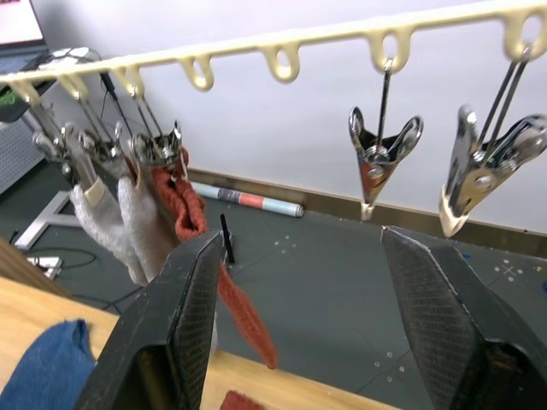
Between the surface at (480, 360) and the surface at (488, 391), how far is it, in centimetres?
0.7 cm
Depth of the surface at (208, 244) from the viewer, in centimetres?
8.9 cm
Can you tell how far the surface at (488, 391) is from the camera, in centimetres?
6.1 cm
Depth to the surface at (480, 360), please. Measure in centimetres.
6.0 cm
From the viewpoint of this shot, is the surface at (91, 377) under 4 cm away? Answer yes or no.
no
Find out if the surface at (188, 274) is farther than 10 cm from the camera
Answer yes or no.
no
